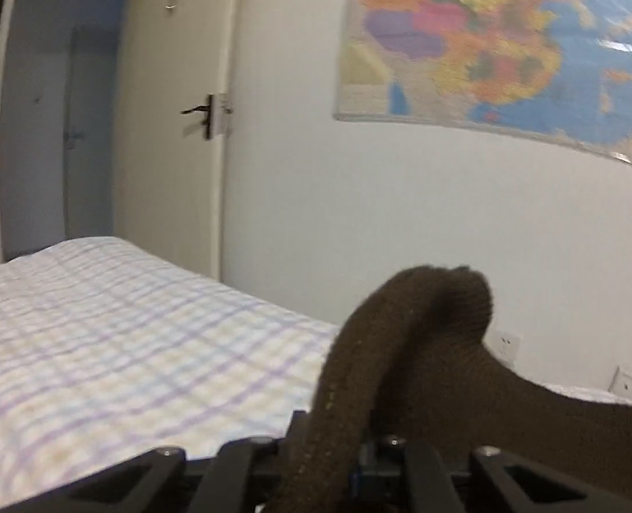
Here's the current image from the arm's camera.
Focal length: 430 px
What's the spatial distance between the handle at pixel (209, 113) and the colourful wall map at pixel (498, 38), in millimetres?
roughly 1090 mm

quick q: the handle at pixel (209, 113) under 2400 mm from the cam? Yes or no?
yes

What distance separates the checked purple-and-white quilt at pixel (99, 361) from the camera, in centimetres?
roughly 51.8 cm

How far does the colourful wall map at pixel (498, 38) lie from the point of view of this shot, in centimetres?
roughly 102.4 cm

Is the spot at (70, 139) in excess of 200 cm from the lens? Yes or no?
yes

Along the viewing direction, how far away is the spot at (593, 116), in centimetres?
roughly 89.9 cm

